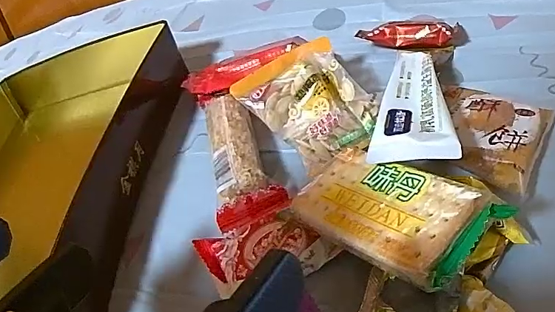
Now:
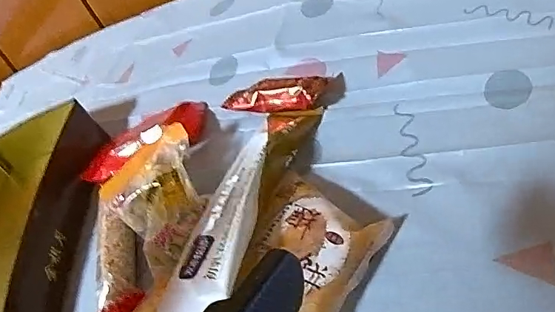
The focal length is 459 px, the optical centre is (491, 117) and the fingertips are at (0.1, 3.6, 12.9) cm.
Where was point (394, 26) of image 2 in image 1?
out of view
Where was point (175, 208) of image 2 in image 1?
[329, 104]
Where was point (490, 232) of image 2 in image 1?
out of view
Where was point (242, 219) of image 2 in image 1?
[438, 97]
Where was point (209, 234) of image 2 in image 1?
[403, 108]
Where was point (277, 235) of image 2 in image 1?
[460, 118]
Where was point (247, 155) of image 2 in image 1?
[407, 65]
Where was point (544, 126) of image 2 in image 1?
out of view
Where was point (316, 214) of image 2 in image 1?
[497, 101]
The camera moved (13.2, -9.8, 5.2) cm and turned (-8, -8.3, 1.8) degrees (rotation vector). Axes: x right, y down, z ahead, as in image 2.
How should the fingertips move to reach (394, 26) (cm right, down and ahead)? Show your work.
Same point in image 1: out of view, so can't triangulate
Depth ~ 33.9 cm
Right of the camera ~ -7.4 cm
Down from the camera ~ -7.0 cm
From the fingertips = (right, down, depth) - fingertips = (-7.4, -7.0, 33.9) - (0.1, 3.6, 12.9) = (-7.5, -10.6, 21.0) cm
Between the fingers? no
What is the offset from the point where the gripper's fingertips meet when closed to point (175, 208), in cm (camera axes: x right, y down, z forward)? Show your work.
Same point in image 1: (329, 104)
Lens distortion: too large to triangulate
Depth ~ 22.4 cm
Right of the camera ~ -19.0 cm
Down from the camera ~ 5.4 cm
From the fingertips = (right, down, depth) - fingertips = (-19.0, 5.4, 22.4) - (0.1, 3.6, 12.9) = (-19.1, 1.8, 9.5) cm
Between the fingers? no
